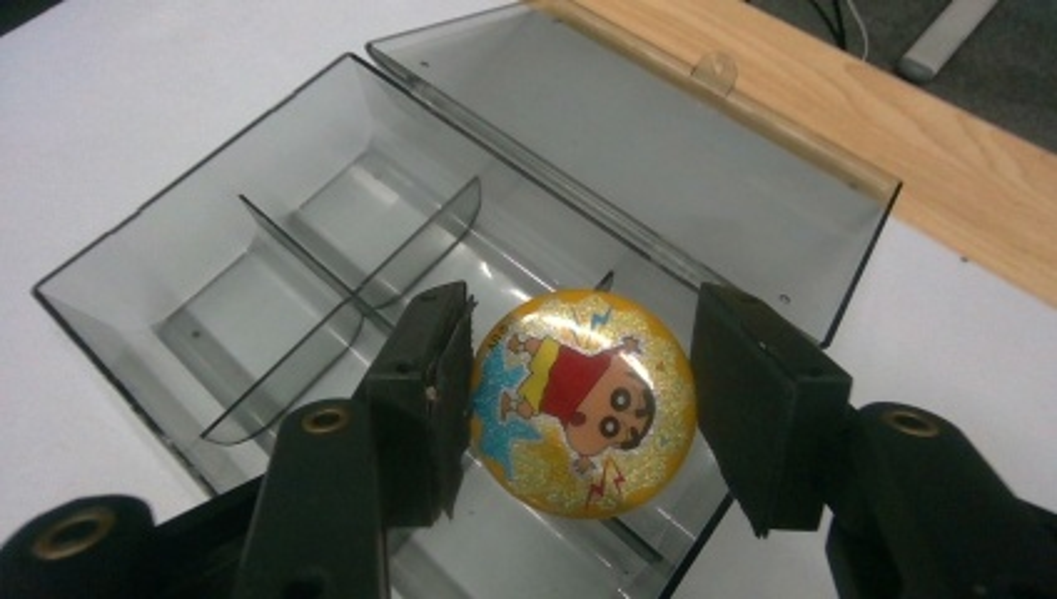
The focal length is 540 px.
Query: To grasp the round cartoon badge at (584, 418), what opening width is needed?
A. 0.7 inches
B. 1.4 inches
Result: B
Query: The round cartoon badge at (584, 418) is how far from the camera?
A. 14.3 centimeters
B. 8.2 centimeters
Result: B
